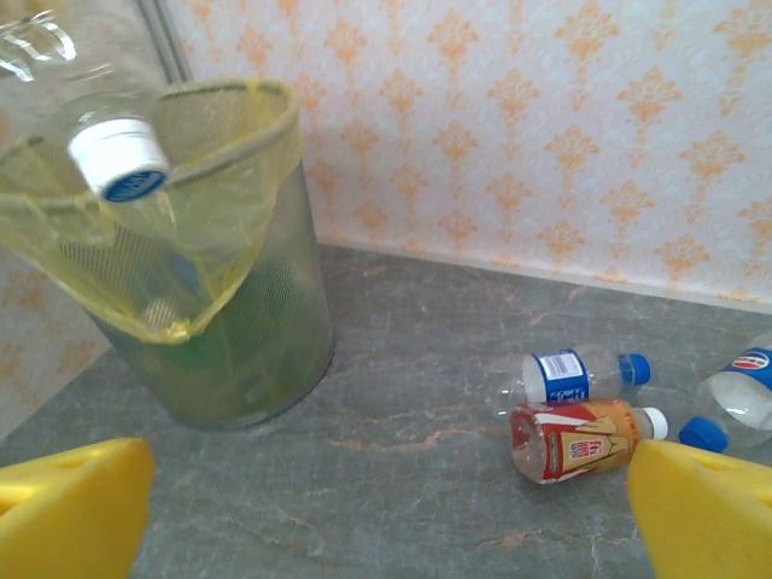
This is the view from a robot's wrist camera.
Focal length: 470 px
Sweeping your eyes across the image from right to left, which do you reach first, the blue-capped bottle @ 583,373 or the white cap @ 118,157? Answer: The blue-capped bottle.
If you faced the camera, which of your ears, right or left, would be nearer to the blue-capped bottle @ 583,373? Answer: Left.
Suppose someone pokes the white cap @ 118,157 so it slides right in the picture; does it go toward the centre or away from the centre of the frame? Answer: Toward the centre.
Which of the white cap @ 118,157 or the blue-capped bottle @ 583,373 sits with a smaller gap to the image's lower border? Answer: The blue-capped bottle.
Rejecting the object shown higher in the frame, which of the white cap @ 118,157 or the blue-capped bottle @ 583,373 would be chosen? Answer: The blue-capped bottle.
